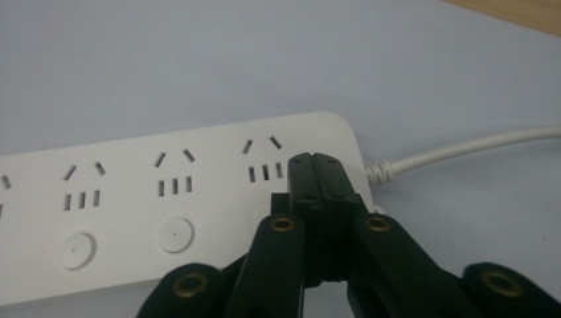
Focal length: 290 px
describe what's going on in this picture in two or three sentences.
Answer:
a dark gripper with its jaws closed reaches in from the bottom of the picture, over one end of a white power strip. the strip has a row of sockets and round buttons, and it lies on a plain pale grey-blue surface. a white cord runs off to the right.
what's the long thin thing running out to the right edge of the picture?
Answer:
it's a white power cord.
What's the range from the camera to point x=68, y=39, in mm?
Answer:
203 millimetres
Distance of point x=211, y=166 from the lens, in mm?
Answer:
136 millimetres
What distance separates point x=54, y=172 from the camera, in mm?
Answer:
134 millimetres
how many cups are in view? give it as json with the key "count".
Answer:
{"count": 0}
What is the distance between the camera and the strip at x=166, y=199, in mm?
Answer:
130 millimetres
